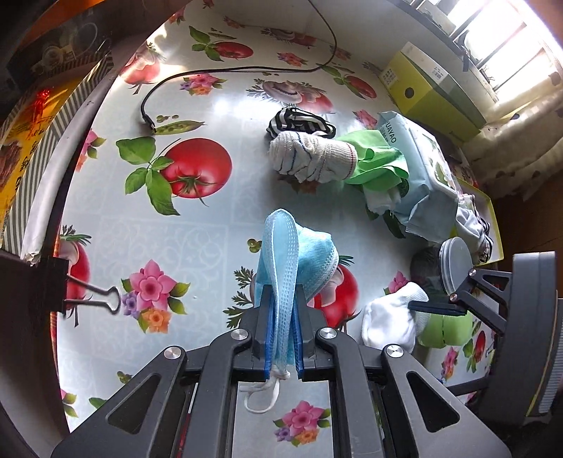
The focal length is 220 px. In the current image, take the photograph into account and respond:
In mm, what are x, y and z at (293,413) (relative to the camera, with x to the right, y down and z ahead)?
(12, 158, 146)

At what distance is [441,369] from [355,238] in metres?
0.248

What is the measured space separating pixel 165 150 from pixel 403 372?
236mm

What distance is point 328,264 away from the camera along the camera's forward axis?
0.424 ft

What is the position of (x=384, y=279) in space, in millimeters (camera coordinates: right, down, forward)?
(111, 46, 208)

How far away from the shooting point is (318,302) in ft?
0.594

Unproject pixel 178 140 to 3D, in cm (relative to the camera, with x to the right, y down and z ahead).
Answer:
(-10.1, -9.6, 18.4)

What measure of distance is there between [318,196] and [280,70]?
8.83 inches

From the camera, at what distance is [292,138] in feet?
0.552

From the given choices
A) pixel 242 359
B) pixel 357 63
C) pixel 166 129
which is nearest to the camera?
pixel 242 359

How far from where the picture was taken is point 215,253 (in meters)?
0.168

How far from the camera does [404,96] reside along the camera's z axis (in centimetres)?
31.9

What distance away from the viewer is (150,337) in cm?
13.4

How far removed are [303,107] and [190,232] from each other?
208 mm

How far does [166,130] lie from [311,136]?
0.147m

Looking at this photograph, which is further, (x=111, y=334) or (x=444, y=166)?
(x=444, y=166)

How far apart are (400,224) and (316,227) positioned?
0.392ft

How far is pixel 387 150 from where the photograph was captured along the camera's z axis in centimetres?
19.9

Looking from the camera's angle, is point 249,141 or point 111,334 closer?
point 111,334

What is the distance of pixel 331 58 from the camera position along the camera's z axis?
33.1 cm

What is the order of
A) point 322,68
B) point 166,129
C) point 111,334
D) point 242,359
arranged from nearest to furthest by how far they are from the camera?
point 242,359 → point 111,334 → point 166,129 → point 322,68

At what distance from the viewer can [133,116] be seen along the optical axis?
17.2 centimetres

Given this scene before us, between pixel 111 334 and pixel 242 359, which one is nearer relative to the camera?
pixel 242 359
